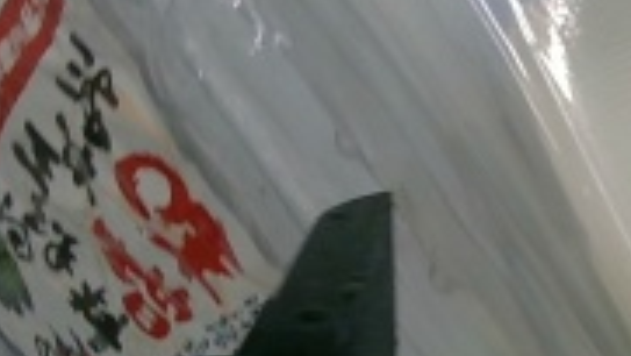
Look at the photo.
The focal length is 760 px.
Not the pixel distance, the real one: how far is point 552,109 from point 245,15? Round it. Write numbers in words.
Two inches
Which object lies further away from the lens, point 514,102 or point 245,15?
Point 245,15
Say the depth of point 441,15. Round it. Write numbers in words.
Four inches
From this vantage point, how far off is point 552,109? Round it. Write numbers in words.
Four inches
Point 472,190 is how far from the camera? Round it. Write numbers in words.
Four inches
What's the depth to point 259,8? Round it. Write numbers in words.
Five inches
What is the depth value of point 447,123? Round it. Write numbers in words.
Four inches
